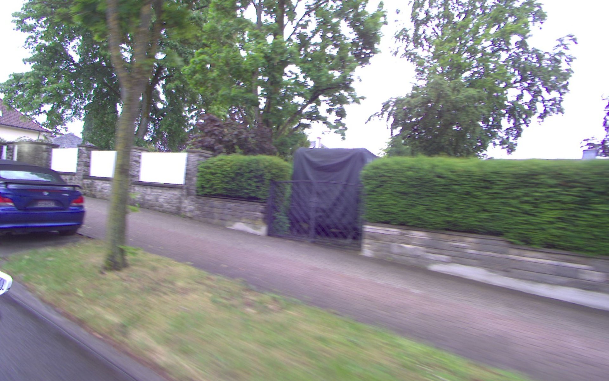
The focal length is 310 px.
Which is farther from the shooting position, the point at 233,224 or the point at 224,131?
the point at 224,131

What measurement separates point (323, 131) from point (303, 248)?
31.7 ft

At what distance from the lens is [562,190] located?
5.26 metres

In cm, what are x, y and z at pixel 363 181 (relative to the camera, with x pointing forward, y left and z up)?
(726, -132, 39)

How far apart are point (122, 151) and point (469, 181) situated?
5896mm

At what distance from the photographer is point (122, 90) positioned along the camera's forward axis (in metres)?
4.40

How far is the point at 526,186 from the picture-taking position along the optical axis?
567cm

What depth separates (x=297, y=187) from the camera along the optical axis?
9.23 metres

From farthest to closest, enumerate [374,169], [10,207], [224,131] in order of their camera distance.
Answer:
1. [224,131]
2. [374,169]
3. [10,207]

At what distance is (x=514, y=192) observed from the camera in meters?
5.64

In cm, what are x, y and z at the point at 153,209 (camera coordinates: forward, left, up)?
(1103, 535, -35)

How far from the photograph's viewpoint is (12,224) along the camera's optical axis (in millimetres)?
5197

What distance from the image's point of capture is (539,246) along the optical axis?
5.45 meters

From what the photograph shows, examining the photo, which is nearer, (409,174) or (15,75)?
(409,174)

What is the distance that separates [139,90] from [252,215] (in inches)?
191

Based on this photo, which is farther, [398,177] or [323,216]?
[323,216]

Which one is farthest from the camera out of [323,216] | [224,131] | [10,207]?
[224,131]

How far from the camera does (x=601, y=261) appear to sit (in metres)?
5.04

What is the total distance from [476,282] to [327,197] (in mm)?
4149

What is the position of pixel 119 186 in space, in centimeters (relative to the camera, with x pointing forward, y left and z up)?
(431, 257, 17)

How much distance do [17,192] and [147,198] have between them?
255 inches

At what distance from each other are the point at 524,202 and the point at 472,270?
1505 mm

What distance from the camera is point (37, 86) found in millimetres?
18663
